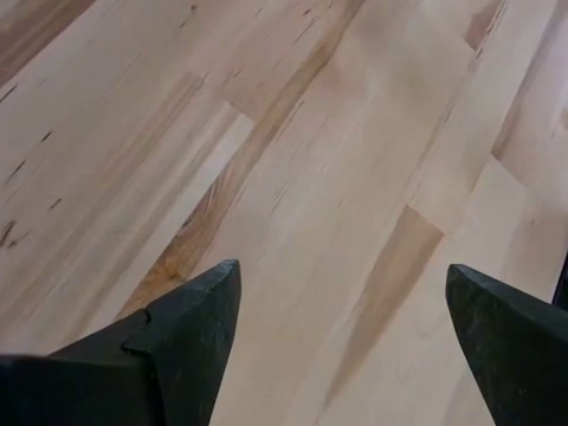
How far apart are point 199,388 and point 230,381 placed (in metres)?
0.100

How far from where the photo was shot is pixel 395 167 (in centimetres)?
21.8

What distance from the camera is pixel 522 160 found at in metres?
0.255

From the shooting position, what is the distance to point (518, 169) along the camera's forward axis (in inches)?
9.94

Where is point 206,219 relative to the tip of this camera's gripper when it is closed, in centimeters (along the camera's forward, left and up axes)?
(7.1, 5.4, 1.7)

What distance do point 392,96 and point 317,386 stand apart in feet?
0.546

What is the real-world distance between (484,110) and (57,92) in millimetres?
245

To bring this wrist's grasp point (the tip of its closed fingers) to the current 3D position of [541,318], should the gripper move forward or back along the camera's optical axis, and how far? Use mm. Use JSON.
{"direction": "back", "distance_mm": 41}

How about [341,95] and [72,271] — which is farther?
[341,95]

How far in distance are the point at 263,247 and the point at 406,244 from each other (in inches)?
3.31

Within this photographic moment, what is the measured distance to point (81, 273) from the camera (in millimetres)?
160

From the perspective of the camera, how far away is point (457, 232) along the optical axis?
0.227m

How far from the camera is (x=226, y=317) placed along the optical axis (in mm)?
95

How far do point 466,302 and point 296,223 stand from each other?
0.362 ft

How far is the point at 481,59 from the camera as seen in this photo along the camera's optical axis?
10.01 inches

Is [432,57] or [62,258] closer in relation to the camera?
[62,258]

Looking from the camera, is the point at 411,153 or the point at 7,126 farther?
the point at 411,153

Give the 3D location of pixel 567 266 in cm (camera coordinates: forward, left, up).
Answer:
(25.4, -20.1, -3.8)

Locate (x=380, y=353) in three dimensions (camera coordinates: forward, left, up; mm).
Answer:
(199, -51, -74)

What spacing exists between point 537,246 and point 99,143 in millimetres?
270

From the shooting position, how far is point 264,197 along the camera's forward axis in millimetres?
190

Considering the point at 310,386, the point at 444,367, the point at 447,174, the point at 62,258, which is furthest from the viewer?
the point at 447,174

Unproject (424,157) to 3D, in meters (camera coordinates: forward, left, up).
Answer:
(0.226, -0.085, 0.033)

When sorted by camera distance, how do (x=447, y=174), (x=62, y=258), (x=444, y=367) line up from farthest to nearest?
(x=447, y=174) → (x=444, y=367) → (x=62, y=258)

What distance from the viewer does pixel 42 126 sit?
16.3 centimetres

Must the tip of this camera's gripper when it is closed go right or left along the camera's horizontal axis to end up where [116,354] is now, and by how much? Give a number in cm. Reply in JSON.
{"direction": "left", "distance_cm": 4.5}

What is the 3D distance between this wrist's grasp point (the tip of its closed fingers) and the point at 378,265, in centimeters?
10.3
